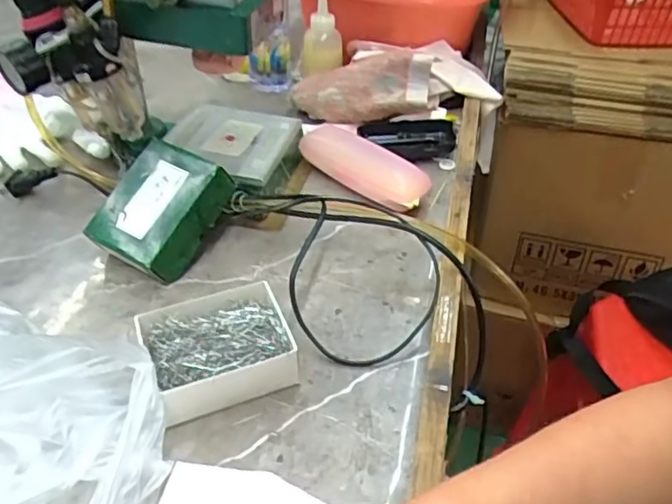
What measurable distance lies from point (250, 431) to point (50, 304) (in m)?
0.21

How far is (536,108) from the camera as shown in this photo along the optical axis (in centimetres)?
70.8

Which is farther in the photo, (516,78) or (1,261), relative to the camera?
(516,78)

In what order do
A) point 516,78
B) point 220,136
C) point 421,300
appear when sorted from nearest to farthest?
point 421,300, point 220,136, point 516,78

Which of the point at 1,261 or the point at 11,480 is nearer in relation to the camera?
the point at 11,480

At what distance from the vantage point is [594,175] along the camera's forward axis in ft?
2.46

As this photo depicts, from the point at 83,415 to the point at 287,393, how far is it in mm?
135

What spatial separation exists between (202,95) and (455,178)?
1.172 ft

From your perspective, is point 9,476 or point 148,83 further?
point 148,83

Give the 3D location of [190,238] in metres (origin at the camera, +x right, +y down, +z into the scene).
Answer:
(-0.125, -0.012, 0.531)

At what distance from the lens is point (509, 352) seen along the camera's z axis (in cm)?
95.9

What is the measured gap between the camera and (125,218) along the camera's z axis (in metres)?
0.53

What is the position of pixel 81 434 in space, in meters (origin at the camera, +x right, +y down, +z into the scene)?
(-0.158, 0.114, 0.389)

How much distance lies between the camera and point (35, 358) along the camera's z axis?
42.3 cm

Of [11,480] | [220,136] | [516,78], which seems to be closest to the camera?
[11,480]

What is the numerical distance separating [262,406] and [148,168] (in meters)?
0.24

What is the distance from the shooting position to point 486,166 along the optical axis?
0.80m

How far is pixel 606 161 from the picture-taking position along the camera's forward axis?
0.73 metres

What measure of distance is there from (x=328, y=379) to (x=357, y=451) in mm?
64

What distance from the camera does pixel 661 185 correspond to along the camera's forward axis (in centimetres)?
73.8

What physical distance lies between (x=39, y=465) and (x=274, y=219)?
287 mm

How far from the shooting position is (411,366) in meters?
0.47

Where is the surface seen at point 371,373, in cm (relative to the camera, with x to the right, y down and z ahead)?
(2.7, 9.3, 46.1)
